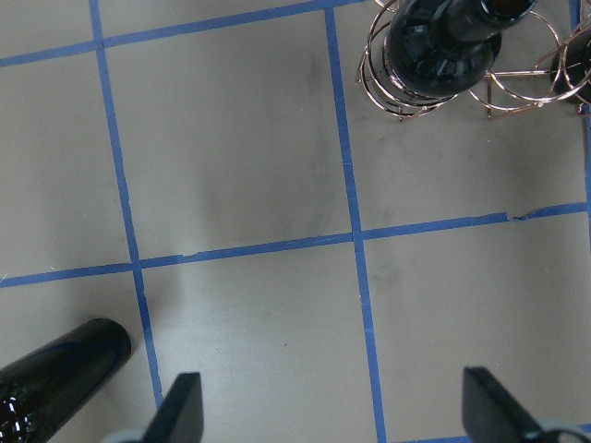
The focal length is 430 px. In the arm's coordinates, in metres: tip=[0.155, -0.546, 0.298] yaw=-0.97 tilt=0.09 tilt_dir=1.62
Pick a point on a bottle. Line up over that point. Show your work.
Bottle: pixel (50, 383)
Where the gripper would land: (331, 263)
Gap right in the image ≈ -0.232 m
Gap up in the image ≈ -0.081 m
Image right, in the arm's axes = (cos(yaw), sin(yaw)) = (cos(-0.97), sin(-0.97)) = (0.565, -0.825)
Image up, in the arm's axes = (-sin(yaw), cos(yaw)) = (0.825, 0.565)
Move = gap right × image right + gap up × image up = -0.232 × (0.565, -0.825) + (-0.081) × (0.825, 0.565) = (-0.198, 0.146) m
Goal = tip + move = (0.155, -0.546) + (-0.198, 0.146) = (-0.043, -0.400) m
Length of the move = √((-0.198)² + 0.146²) = 0.246 m
Already lined up (within 0.02 m)? 0.246 ≥ 0.02, so no
